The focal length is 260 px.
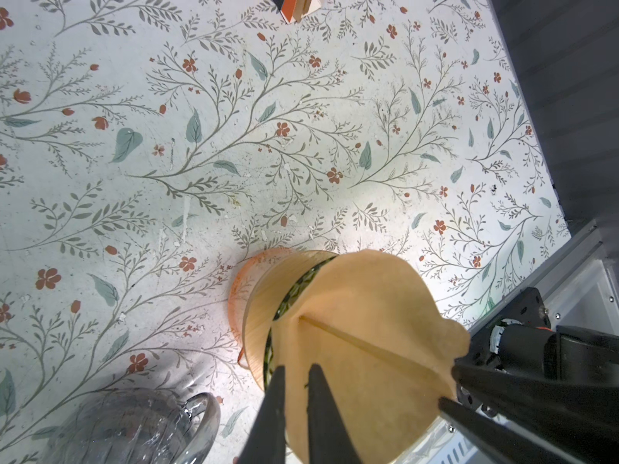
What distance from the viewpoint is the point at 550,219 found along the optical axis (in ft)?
1.459

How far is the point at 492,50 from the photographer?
421 mm

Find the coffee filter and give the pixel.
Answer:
(359, 321)

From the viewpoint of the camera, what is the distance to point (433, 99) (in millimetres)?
369

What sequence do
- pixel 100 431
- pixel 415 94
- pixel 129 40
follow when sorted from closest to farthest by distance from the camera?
pixel 100 431
pixel 129 40
pixel 415 94

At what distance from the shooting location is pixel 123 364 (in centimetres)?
21.5

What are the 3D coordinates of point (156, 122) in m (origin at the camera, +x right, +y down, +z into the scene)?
(-0.144, -0.096, 0.236)

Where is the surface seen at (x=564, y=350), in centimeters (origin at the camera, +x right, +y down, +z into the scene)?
(27.4, 12.0, 29.5)

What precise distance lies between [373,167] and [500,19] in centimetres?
41.6

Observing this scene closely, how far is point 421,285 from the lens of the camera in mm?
138

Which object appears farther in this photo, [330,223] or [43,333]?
[330,223]

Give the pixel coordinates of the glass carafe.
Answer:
(126, 425)

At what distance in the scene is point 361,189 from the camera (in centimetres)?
31.6

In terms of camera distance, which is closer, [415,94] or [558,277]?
[415,94]

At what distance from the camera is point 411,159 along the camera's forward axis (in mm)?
347

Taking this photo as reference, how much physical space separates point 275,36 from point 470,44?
30.8cm

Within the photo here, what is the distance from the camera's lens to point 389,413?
13.5cm

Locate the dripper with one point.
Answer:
(259, 306)

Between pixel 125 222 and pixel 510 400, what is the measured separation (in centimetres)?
27.3

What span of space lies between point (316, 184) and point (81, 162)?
0.218m

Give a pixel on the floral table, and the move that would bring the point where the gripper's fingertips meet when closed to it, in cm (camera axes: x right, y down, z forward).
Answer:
[206, 161], offset (-9.6, -11.6, 15.7)
